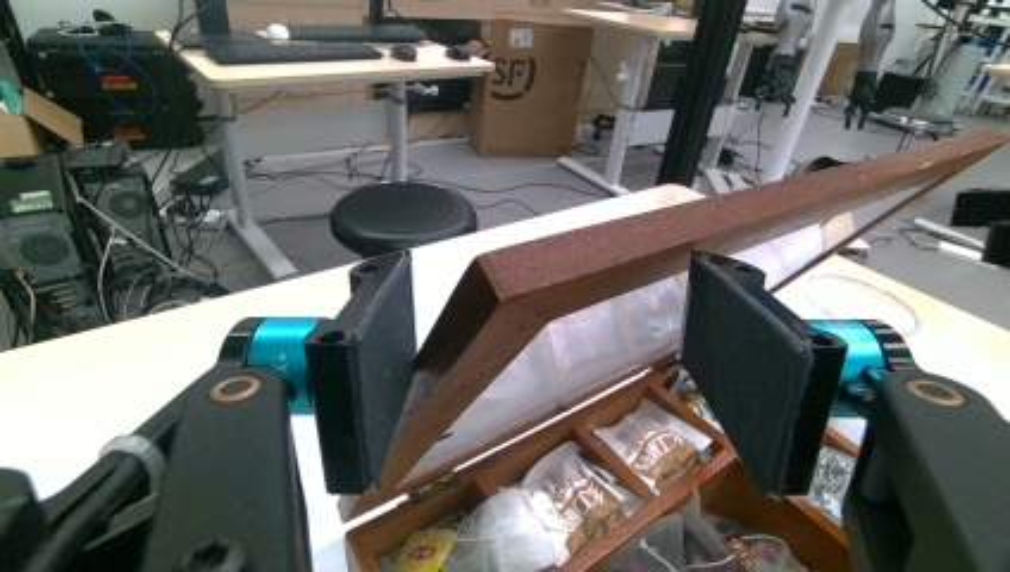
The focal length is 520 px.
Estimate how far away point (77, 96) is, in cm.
214.8
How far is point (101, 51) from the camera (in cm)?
208.8
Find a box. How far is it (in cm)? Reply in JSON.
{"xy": [525, 98], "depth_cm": 256.4}
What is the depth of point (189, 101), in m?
2.36
